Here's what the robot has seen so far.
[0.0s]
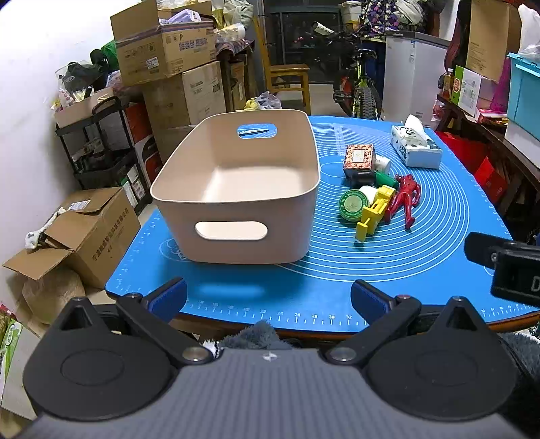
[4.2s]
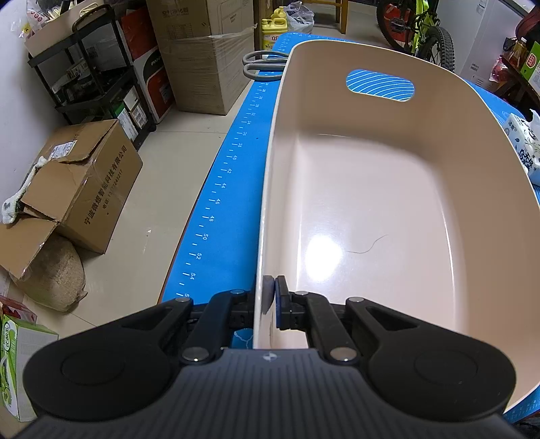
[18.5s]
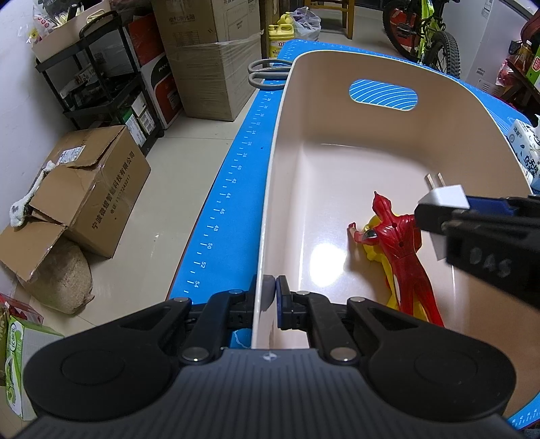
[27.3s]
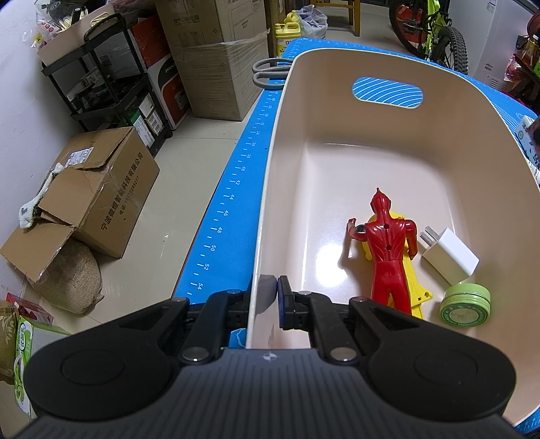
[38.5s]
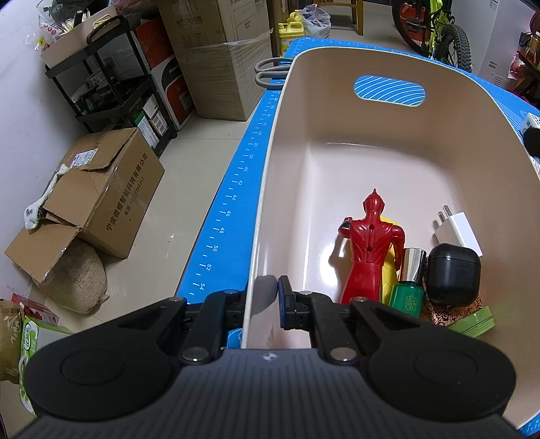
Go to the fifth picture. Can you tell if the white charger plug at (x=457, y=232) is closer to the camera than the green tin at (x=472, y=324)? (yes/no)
No.
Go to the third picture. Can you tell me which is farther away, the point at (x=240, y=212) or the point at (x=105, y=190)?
The point at (x=105, y=190).
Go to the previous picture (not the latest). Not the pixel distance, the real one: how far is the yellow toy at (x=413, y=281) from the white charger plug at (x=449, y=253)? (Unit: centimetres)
4.0 cm.
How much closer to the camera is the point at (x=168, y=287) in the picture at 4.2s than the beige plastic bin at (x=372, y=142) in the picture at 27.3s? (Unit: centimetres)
7.3 cm.
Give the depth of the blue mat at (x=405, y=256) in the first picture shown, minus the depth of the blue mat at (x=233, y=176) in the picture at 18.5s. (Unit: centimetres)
4.6 cm.
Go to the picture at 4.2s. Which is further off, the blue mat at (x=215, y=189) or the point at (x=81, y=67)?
The point at (x=81, y=67).
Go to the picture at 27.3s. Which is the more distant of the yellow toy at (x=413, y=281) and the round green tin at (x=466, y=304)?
The yellow toy.
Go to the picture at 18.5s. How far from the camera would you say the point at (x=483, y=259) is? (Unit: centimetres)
8.1 cm.
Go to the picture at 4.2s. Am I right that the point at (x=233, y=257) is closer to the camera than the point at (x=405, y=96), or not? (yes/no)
Yes.
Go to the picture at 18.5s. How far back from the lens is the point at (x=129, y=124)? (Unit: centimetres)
77.7 cm.
